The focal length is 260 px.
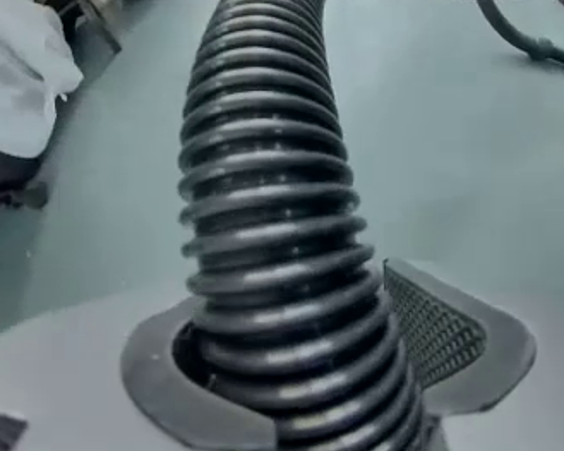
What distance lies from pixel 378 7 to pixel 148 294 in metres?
0.754

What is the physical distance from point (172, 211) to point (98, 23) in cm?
58.6

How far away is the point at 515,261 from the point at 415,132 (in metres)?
0.255

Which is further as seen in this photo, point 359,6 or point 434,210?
point 359,6

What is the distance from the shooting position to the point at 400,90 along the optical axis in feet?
1.280

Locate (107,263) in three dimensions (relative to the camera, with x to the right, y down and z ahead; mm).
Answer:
(-305, 81, 445)

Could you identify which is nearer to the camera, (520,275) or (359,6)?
(520,275)

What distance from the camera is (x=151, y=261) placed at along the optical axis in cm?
42.7

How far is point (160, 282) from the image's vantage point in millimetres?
417

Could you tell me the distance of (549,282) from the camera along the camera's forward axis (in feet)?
0.911

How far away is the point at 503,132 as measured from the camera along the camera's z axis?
0.329m

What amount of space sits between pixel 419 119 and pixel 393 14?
0.309 meters

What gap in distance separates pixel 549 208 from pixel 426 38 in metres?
0.418

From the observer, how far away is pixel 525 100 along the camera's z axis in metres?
0.321

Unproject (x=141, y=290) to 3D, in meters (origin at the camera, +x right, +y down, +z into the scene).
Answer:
(-0.224, 0.113, 0.421)

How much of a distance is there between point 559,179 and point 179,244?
0.642 metres

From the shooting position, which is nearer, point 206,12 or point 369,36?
point 369,36

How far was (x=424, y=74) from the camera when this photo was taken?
0.383 meters

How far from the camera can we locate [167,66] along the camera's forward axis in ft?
1.732

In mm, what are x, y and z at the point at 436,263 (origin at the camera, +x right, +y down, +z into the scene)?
(206, 62, 329)

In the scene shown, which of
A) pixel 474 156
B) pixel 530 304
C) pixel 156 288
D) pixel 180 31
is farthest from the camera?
pixel 180 31

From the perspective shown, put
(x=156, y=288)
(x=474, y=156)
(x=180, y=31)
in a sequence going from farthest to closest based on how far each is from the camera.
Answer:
(x=180, y=31) > (x=156, y=288) > (x=474, y=156)

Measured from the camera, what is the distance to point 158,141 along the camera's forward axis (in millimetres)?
478
